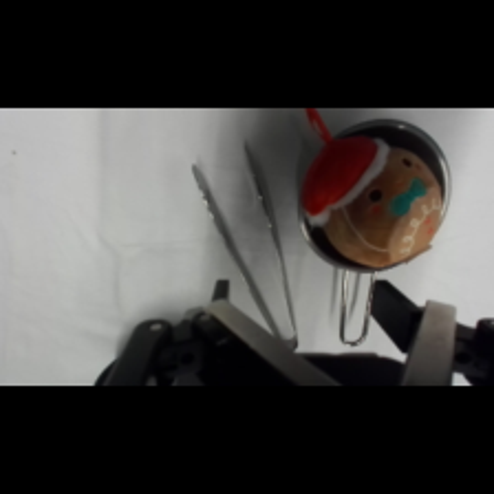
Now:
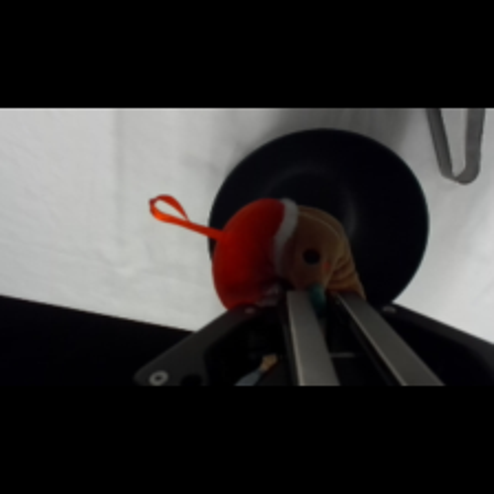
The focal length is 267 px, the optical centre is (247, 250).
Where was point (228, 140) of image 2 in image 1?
[117, 319]
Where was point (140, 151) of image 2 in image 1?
[45, 328]
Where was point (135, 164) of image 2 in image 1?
[42, 337]
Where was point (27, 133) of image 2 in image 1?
out of view
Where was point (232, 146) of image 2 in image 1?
[121, 323]
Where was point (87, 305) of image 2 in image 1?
out of view
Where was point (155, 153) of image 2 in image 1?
[58, 329]
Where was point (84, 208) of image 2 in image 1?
out of view
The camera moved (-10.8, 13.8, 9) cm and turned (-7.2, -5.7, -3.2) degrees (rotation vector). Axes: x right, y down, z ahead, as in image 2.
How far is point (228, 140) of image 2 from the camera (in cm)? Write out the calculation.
Same point in image 1: (117, 319)
Lens distortion: small
Corrected for the turn = (117, 319) rotated by (7.2, 5.7, 3.2) degrees = (148, 276)
Disparity in y = 276 − 140 = 136 px
Pixels from centre = 276 − 250 = 26 px
Depth = (focal length × move down − pixels from centre × move ahead) / disparity = (267 × 13.8 − 26 × 9) / 136 = (3684.6 − 234) / 136 = 3450.6 / 136 = 25.4 cm
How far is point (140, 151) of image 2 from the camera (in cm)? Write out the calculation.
Same point in image 1: (45, 328)
Lens distortion: small
Corrected for the turn = (45, 328) rotated by (7.2, 5.7, 3.2) degrees = (85, 279)
Disparity in y = 279 − 151 = 128 px
Pixels from centre = 279 − 250 = 29 px
Depth = (focal length × move down − pixels from centre × move ahead) / disparity = (267 × 13.8 − 29 × 9) / 128 = (3684.6 − 261) / 128 = 3423.6 / 128 = 26.7 cm
